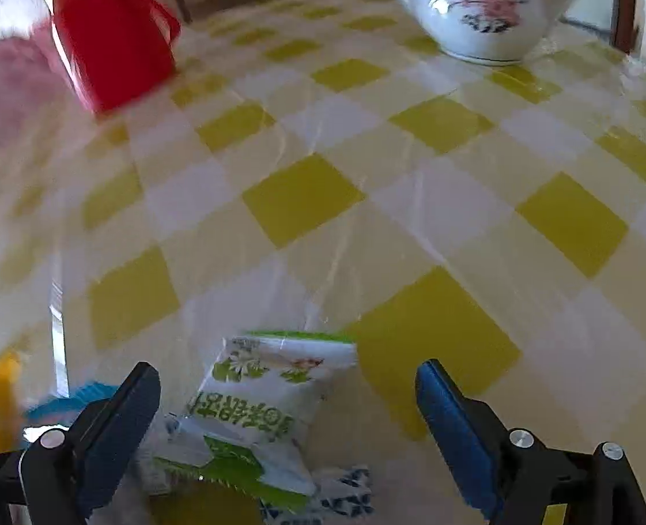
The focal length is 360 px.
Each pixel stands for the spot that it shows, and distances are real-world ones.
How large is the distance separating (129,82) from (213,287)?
336mm

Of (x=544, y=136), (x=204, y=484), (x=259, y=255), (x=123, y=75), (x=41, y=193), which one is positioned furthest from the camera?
(x=123, y=75)

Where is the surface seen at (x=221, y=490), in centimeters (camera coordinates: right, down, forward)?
(-3.6, 8.5, 10.8)

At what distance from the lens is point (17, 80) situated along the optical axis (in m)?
0.636

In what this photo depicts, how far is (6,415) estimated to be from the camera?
0.108m

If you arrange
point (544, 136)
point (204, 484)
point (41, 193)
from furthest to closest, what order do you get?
point (41, 193)
point (544, 136)
point (204, 484)

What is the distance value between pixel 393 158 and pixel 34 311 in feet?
0.825

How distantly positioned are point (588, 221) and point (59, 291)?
1.047 feet

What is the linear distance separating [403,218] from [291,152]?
90 millimetres

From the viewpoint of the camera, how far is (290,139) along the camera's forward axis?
227mm

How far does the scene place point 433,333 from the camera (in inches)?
5.28

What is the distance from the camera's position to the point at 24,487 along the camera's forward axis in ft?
0.134

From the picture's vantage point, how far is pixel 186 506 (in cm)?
10.4

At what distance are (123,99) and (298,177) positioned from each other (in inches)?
12.00

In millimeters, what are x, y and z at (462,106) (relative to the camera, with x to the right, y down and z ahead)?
(102, -112, 224)

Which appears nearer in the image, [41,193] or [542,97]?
[542,97]

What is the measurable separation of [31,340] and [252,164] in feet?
0.605

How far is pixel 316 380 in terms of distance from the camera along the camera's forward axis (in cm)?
11.1

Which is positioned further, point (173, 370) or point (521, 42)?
point (521, 42)

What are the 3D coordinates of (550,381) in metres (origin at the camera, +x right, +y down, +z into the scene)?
(0.090, 0.045, 0.112)

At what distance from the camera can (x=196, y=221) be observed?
195 mm

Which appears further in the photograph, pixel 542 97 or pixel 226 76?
pixel 226 76

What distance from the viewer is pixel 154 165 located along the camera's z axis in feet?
0.803
